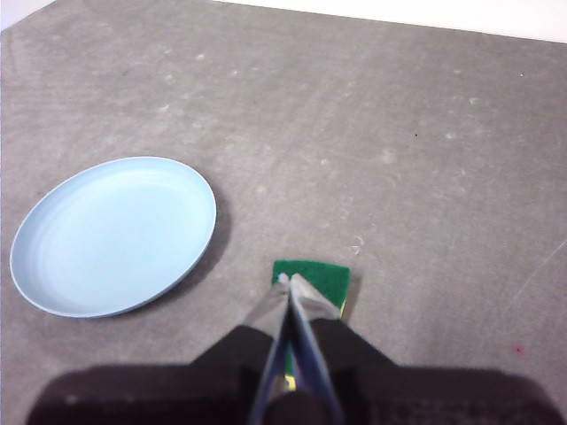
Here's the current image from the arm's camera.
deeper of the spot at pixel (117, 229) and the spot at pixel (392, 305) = the spot at pixel (117, 229)
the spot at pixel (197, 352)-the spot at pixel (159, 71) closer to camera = the spot at pixel (197, 352)
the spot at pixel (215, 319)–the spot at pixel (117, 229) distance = 15.7 centimeters
